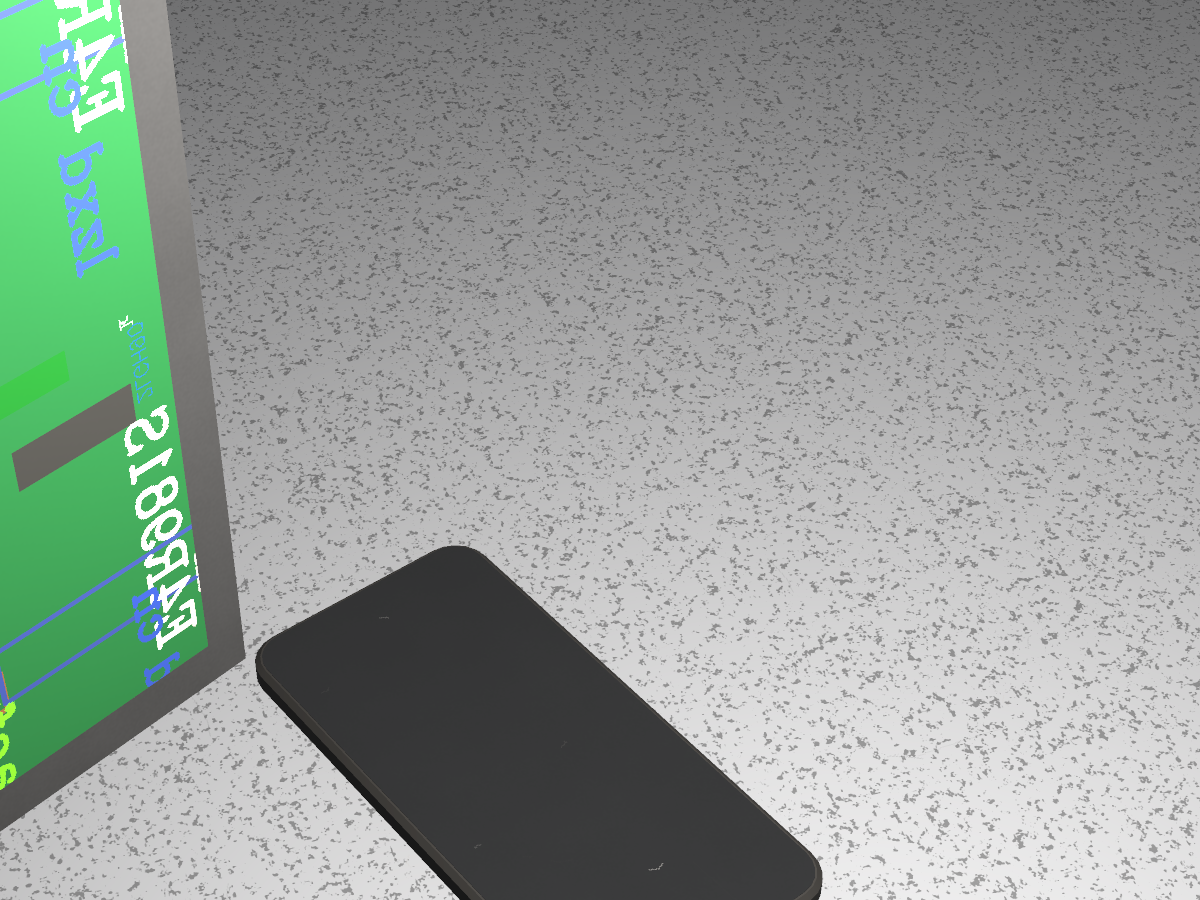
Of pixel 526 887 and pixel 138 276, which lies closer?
pixel 138 276

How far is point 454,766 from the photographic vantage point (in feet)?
1.866

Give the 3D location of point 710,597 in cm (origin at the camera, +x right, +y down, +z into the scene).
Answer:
(3.1, 4.2, 62.8)

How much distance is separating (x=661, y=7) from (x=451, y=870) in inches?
16.89

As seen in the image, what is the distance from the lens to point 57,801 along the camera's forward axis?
1.862 feet

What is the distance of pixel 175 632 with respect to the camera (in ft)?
1.400

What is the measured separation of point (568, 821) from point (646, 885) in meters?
0.027

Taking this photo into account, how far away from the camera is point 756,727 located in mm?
592

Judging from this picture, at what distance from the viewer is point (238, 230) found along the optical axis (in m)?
0.752

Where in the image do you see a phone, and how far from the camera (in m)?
(518,748), 0.574 m

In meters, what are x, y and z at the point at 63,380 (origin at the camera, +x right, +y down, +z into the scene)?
(-0.090, -0.012, 0.370)

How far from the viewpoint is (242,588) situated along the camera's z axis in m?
0.626

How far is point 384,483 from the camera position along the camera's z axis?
2.164ft

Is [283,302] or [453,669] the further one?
[283,302]

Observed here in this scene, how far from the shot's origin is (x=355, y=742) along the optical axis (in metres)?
0.574

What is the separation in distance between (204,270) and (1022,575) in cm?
28.7

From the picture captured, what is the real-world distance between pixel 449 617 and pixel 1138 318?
0.264 m

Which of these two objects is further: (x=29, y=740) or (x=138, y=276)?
(x=29, y=740)
